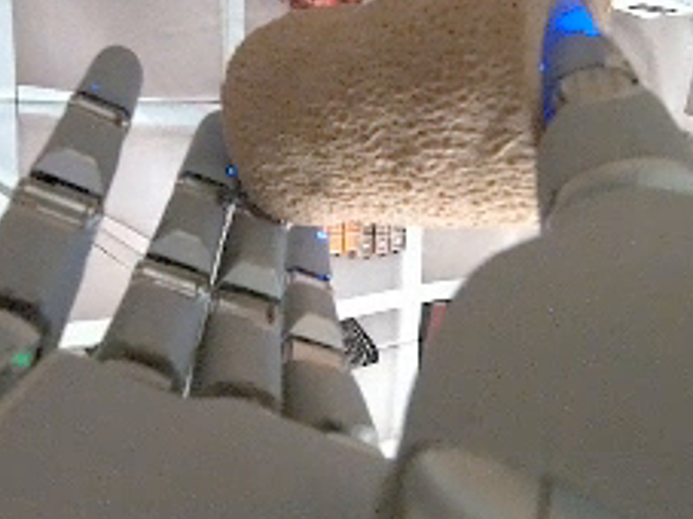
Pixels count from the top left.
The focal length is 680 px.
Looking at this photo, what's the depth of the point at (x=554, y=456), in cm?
roughly 5.7 centimetres
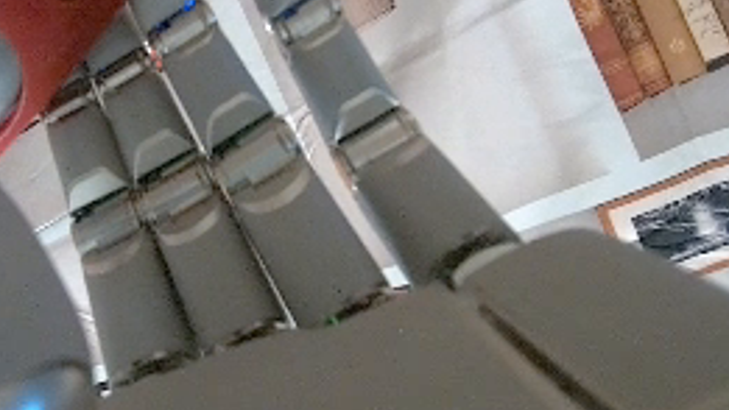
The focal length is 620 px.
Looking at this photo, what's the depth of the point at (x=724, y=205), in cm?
roughly 53.5 centimetres
